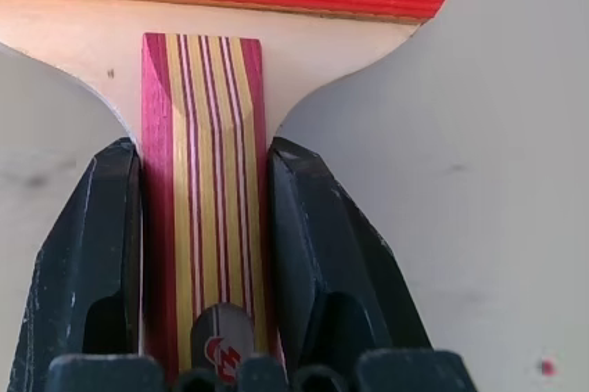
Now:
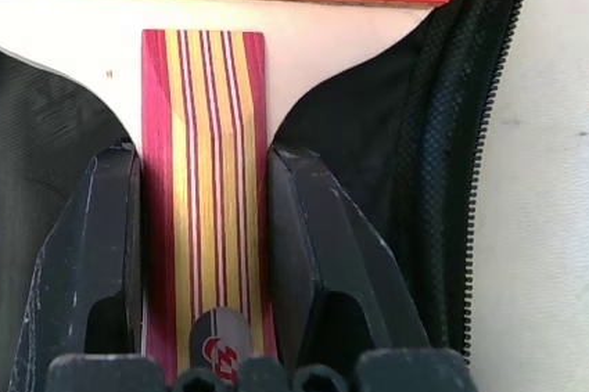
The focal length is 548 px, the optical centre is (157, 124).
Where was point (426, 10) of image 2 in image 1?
moved
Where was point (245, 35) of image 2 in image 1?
moved
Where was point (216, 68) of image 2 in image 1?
moved
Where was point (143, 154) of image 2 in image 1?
moved
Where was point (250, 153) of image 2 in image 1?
moved
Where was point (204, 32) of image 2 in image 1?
moved
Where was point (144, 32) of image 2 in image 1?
moved
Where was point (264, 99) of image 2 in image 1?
moved
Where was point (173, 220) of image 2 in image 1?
moved
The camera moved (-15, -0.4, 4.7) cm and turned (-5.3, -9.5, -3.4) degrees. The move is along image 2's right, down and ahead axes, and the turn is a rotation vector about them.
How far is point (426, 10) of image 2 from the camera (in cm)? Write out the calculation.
Same point in image 1: it moved, so can't triangulate
Estimated depth ≈ 11.6 cm
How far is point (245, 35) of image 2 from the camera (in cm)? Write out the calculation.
Same point in image 1: it moved, so can't triangulate
Estimated depth ≈ 10.9 cm
